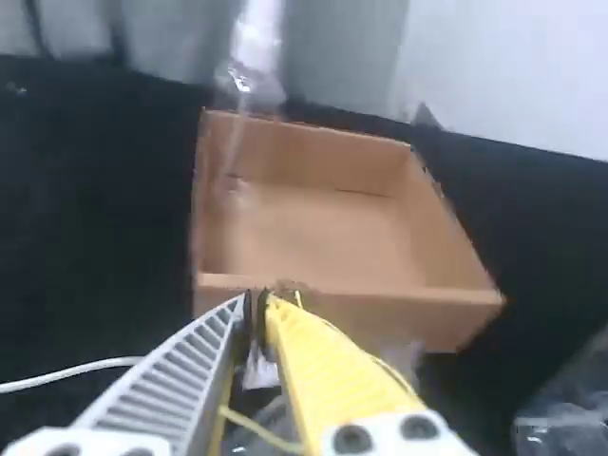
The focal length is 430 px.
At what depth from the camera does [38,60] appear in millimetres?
398

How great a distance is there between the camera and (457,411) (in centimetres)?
23.3

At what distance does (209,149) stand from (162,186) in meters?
0.047

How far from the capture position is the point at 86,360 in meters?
0.208

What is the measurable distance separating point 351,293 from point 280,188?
5.80 inches

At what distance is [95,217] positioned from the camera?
0.917 ft

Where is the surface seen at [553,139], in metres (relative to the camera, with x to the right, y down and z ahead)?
(0.503, -0.162, 0.842)

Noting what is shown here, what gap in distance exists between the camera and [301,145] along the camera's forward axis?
0.322 metres

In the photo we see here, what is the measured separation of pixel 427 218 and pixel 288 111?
0.643ft

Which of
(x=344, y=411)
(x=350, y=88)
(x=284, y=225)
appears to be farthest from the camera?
(x=350, y=88)

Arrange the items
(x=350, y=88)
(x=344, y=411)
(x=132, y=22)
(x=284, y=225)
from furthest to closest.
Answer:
(x=350, y=88) > (x=132, y=22) > (x=284, y=225) > (x=344, y=411)

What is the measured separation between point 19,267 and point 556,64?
896 mm

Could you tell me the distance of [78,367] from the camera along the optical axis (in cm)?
20.2

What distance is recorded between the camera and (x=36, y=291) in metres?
0.231

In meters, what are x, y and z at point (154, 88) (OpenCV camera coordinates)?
(-0.133, -0.127, 0.411)

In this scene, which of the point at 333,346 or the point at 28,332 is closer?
the point at 333,346

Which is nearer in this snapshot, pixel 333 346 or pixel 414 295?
pixel 333 346

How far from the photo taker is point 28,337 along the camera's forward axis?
0.692ft

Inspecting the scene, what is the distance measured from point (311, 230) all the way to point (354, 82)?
418mm

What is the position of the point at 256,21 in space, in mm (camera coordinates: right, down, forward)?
(-21, -111, 240)

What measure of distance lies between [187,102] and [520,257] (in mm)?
320

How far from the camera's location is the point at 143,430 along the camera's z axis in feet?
0.248

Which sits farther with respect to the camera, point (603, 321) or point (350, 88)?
point (350, 88)
